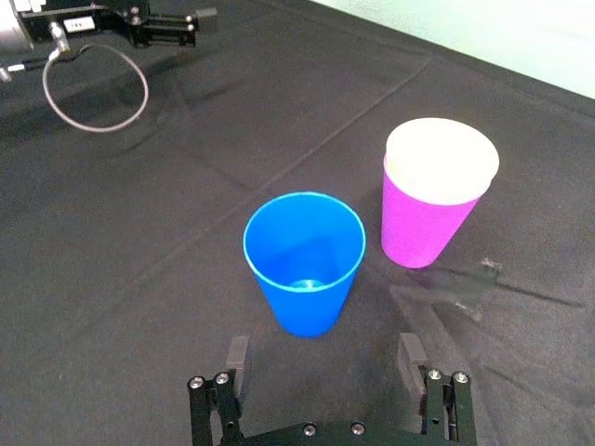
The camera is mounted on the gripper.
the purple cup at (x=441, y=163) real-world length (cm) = 9.6
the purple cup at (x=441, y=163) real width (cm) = 6.0
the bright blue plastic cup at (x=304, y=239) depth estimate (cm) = 23.8
